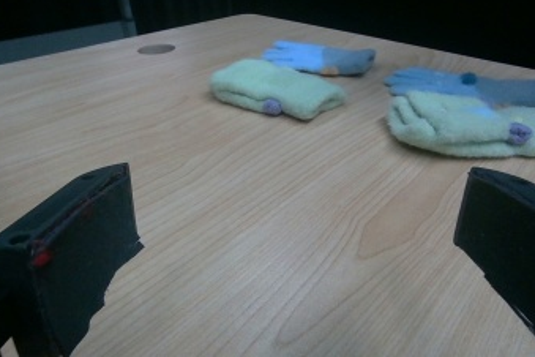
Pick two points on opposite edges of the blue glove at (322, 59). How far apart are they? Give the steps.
True span ≈ 12.9 cm
Opposite edges: (262, 54), (371, 64)
Apparent span = √((371 - 262)² + (64 - 54)²) = 109 px
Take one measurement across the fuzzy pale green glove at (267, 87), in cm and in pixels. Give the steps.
True span ≈ 11.2 cm
Opposite edges: (214, 72), (334, 108)
Apparent span = √((334 - 214)² + (108 - 72)²) = 125 px
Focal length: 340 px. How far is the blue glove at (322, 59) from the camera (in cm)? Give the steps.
Depth = focal length × true span / apparent span = 340 × 12.9 / 109 = 40.2 cm
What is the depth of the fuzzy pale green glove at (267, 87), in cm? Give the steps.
Depth = focal length × true span / apparent span = 340 × 11.2 / 125 = 30.5 cm
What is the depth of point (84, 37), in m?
1.50
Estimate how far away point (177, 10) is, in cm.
149.1
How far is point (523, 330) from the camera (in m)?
0.14
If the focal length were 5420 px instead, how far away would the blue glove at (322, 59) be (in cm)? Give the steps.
Depth = focal length × true span / apparent span = 5420 × 12.9 / 109 = 641.4 cm
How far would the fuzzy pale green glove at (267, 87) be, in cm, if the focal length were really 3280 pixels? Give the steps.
Depth = focal length × true span / apparent span = 3280 × 11.2 / 125 = 293.9 cm
